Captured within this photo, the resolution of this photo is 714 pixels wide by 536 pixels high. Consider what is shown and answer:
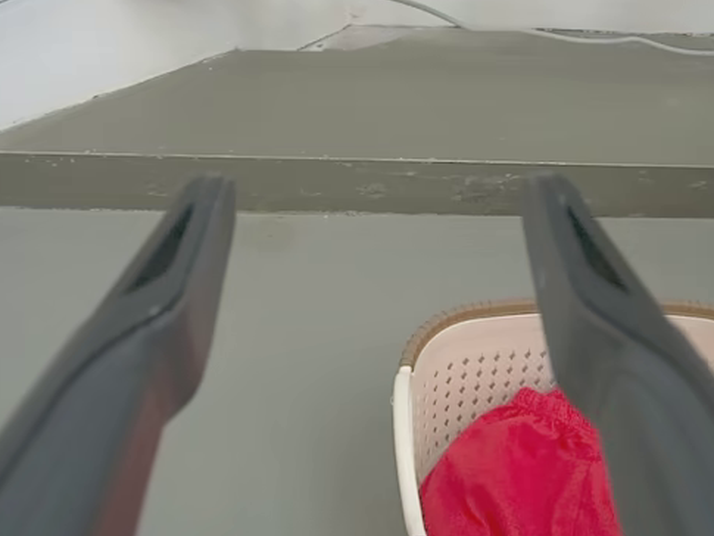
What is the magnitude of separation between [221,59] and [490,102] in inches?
13.95

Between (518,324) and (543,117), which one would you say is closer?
(518,324)

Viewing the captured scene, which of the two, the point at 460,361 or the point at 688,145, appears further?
the point at 688,145

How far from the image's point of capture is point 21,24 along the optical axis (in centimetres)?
71.1

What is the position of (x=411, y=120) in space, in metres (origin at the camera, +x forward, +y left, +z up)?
(0.821, -0.063, 0.173)

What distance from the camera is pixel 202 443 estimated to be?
2.010 ft

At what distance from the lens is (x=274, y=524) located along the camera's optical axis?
0.57m

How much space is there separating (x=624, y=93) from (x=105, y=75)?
63.5 centimetres

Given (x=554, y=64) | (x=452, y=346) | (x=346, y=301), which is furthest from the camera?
(x=554, y=64)

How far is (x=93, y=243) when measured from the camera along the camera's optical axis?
30.15 inches

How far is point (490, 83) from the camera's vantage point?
0.89 m

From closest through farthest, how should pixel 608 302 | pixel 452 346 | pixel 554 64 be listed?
pixel 608 302
pixel 452 346
pixel 554 64

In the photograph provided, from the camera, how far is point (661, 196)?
794 mm

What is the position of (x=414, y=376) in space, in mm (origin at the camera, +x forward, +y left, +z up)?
(497, -38, -71)

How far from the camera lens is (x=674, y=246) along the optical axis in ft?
2.56

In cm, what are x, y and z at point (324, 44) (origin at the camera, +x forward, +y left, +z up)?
(98.4, 4.6, 31.6)

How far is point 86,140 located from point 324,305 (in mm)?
320

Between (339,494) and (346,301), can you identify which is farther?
(346,301)

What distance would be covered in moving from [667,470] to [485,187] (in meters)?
0.73

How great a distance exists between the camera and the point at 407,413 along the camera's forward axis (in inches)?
17.52

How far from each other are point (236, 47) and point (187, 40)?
7.9cm

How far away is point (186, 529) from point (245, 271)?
262 millimetres

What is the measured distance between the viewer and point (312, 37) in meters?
1.00
